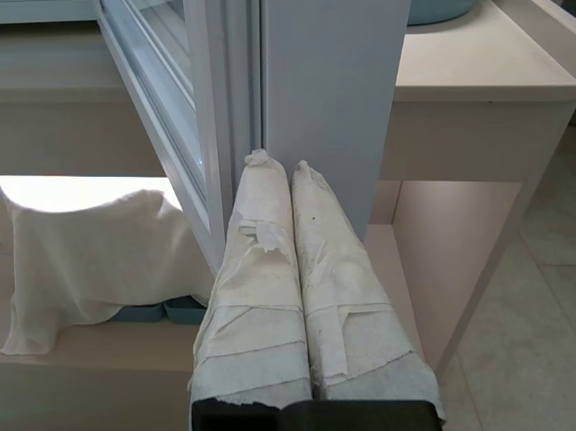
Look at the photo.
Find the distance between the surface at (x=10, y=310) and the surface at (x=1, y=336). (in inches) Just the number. 2.1
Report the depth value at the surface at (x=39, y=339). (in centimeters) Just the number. 72.5
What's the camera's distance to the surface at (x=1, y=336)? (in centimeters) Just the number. 74.5
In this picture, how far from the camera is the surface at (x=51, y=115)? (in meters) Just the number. 0.393
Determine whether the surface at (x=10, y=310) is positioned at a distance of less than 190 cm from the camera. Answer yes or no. yes
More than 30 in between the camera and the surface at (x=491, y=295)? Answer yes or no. yes
